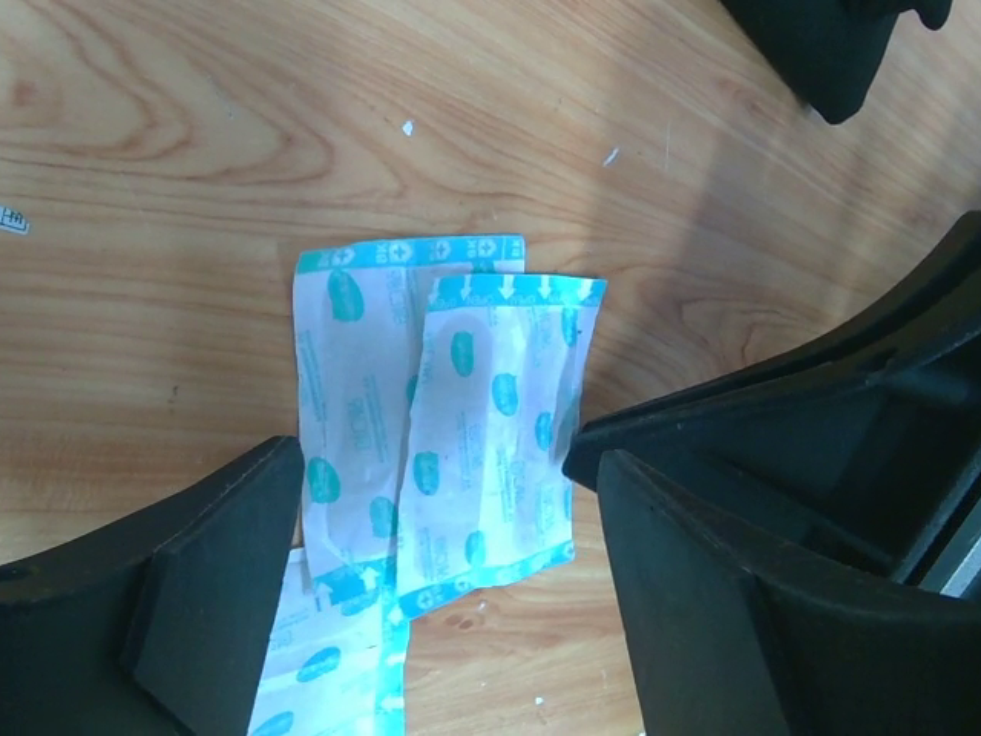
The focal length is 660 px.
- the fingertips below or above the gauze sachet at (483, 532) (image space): above
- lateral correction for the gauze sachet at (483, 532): right
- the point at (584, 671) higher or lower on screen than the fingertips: lower
